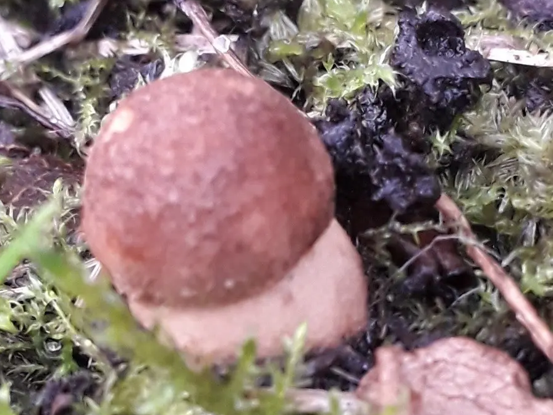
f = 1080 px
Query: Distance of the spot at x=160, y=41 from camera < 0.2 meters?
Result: Yes
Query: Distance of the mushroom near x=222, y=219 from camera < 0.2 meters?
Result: Yes
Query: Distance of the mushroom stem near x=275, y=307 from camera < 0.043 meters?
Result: No
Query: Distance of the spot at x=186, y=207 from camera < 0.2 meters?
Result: Yes
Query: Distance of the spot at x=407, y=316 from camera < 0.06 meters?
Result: No
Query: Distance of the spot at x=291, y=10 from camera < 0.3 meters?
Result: Yes
